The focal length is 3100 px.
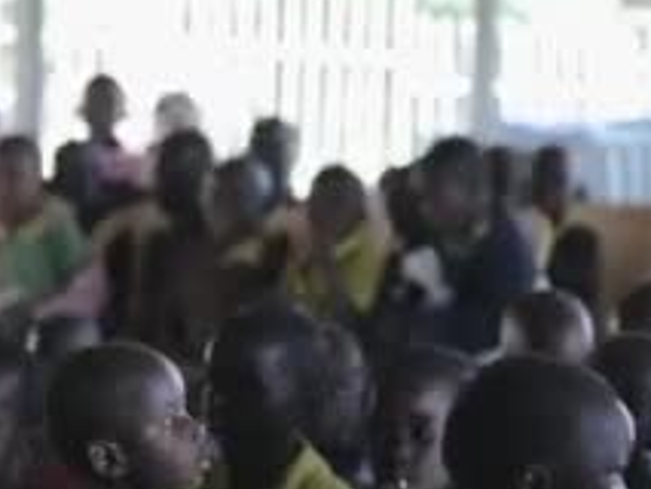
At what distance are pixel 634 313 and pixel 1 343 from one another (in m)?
1.97

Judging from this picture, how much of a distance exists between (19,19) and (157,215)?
270cm

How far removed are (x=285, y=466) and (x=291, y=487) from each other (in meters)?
0.05

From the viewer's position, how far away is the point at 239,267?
9.27 metres

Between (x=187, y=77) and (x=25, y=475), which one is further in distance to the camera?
(x=187, y=77)

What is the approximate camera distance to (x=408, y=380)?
5208 mm

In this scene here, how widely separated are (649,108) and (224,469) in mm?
12526

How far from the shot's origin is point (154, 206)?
33.1 feet

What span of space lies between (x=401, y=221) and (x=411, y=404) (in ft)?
13.7

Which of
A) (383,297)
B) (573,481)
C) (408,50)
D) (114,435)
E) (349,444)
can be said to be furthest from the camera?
(408,50)

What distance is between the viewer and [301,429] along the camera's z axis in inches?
205

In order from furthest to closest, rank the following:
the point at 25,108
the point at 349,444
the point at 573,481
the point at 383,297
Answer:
the point at 25,108 > the point at 383,297 > the point at 349,444 > the point at 573,481

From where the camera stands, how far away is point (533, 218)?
1022 centimetres

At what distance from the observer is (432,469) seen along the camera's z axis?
16.9 feet

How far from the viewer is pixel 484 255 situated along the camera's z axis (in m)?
8.73

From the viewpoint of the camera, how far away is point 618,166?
15.2 m

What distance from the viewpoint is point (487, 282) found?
28.5 ft

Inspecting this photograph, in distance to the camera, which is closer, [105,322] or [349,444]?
[349,444]

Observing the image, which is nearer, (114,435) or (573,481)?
(573,481)

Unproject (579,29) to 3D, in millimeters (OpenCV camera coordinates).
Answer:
(1441, -1224, 17638)

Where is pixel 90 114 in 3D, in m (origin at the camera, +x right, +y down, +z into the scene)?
(-0.88, -0.48, 11.66)

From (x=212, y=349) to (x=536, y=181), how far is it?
18.5ft

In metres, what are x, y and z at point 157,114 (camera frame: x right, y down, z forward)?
(-0.71, -0.55, 13.12)
